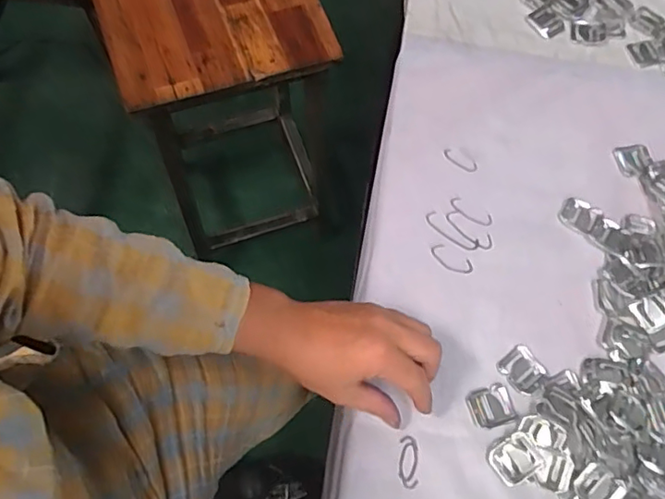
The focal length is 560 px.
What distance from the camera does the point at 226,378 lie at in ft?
1.943

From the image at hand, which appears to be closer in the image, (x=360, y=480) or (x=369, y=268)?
(x=360, y=480)

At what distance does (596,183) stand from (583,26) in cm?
18.8

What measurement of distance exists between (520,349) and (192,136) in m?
0.994

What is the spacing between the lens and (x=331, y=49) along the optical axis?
2.534ft

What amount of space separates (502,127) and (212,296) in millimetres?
327

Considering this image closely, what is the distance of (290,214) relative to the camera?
120.0 cm

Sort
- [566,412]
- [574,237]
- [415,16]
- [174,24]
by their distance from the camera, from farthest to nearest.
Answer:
[174,24] > [415,16] > [574,237] > [566,412]

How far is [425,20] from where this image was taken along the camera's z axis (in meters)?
0.600

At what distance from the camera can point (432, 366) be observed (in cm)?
41.8

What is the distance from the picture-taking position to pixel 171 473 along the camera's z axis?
0.493 metres

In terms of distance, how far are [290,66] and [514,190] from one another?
1.261 feet

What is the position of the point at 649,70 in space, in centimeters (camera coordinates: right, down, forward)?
(32.9, -18.5, 58.5)

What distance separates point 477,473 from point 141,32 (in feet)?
2.277

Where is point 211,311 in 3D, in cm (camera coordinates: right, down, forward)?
(-8.3, 4.3, 39.1)

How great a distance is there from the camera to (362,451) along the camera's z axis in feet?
1.422

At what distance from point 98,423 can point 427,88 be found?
41.8cm

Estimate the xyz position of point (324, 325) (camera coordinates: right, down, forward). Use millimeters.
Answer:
(-6, 54, 397)

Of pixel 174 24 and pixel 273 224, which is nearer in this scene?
pixel 174 24

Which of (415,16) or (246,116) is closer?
(415,16)

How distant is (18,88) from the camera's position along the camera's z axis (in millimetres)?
1456

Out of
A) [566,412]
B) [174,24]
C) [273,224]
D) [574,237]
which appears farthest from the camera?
[273,224]

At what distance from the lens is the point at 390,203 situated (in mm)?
516
